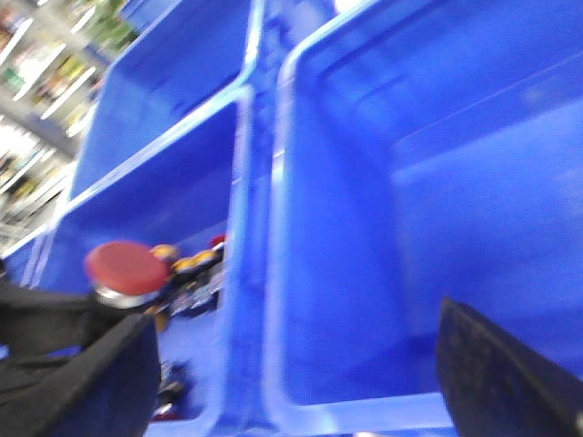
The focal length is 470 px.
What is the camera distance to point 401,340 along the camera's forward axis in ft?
1.278

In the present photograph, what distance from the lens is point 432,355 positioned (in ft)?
1.248

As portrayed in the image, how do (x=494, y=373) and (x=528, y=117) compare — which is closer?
(x=494, y=373)

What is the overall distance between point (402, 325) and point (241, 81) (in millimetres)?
273

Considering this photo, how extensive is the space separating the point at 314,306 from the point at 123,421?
23.5 centimetres

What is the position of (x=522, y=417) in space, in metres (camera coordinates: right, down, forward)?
(0.038, 0.033, 0.079)

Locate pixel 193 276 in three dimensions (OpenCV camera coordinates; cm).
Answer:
(-12.7, 7.5, 61.9)

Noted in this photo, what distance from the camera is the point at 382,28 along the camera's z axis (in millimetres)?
389

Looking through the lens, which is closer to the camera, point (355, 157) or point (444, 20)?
point (444, 20)

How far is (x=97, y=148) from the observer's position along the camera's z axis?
78.2cm

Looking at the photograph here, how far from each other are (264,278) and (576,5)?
0.314m

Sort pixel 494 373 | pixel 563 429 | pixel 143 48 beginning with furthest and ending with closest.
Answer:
pixel 143 48, pixel 494 373, pixel 563 429

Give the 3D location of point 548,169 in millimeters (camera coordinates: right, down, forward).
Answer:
(204, -39, 378)

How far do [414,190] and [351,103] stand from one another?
0.104 meters

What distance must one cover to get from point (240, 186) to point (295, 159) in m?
0.054

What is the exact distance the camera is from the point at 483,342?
0.093 metres

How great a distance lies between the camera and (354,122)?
459 millimetres

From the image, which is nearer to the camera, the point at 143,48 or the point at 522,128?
the point at 522,128

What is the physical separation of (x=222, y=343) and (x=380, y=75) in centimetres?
27.1

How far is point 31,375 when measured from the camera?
0.232 metres

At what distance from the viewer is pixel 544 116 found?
397mm

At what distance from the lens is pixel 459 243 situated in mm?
407

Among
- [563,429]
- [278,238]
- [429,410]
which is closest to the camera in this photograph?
[563,429]
